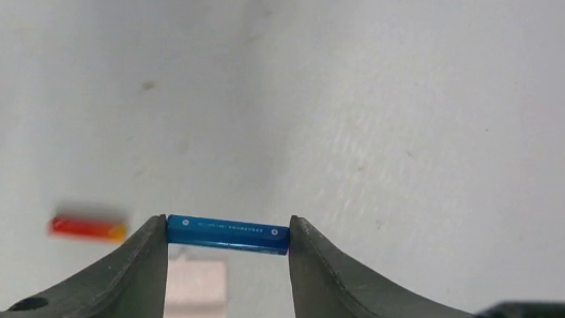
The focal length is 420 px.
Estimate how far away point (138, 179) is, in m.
0.232
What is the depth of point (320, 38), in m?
0.208
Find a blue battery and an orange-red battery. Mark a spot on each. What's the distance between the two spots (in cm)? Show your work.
Blue battery: pixel (183, 228), depth ≈ 14.5 cm
Orange-red battery: pixel (64, 225), depth ≈ 23.5 cm
Gap across the image ≈ 7.8 cm
Depth gap = 23.5 − 14.5 = 9.0 cm
Straight-line distance = √(gap across the image² + depth gap²) = √(7.8² + 9.0²) = 11.9 cm
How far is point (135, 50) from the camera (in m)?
0.215
